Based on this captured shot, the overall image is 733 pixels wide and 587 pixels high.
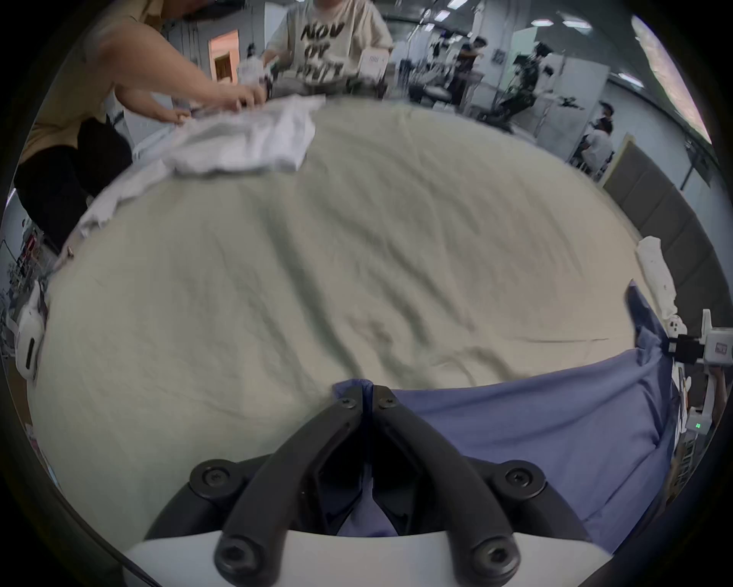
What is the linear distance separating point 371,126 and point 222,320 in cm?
44.7

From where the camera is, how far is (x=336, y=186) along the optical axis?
0.754ft

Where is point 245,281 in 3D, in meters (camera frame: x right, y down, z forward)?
(-0.100, -0.010, 0.159)

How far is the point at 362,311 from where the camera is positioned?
15.5 centimetres

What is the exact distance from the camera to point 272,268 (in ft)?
0.549

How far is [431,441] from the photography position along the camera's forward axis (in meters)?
0.061

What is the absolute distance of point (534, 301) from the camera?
0.175 m

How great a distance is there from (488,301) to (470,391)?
0.080m

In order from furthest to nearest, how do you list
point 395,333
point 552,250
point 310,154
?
1. point 310,154
2. point 552,250
3. point 395,333

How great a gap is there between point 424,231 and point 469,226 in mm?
61

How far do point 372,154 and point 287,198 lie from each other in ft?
0.518

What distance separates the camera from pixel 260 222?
0.194 metres

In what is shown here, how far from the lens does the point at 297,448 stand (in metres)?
0.057

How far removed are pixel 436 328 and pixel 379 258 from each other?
0.242 feet

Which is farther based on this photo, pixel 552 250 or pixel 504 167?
pixel 504 167

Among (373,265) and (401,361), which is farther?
(373,265)

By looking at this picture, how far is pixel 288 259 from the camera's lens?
17.3 centimetres

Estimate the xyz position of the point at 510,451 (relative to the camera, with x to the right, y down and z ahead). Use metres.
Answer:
(0.104, 0.114, 0.106)

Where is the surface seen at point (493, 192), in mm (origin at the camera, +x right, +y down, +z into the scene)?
(190, -152, 267)

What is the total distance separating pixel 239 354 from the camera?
131mm

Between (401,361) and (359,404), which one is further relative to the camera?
(401,361)

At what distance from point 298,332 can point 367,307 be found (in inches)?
2.06

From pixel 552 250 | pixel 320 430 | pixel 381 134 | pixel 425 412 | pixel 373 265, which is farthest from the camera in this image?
pixel 381 134
